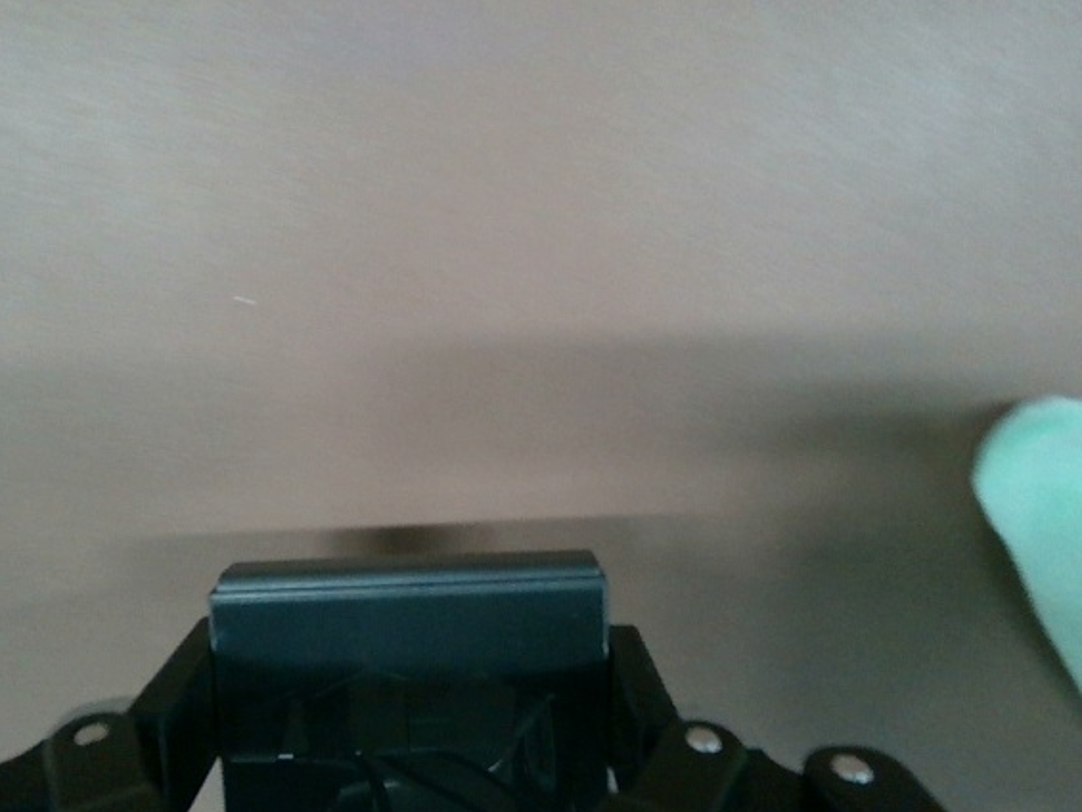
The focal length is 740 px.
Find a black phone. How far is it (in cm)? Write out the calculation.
Position in the image: (408, 640)
Endpoints: (217, 695), (606, 695)
Size in pixels = 606 − 217 = 389 px
True size ≈ 7.1 cm
Depth = focal length × true size ÷ size in pixels = 740 × 7.1 ÷ 389 = 13.5 cm
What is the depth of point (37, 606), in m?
0.18
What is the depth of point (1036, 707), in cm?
20.4
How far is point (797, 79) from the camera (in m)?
0.17
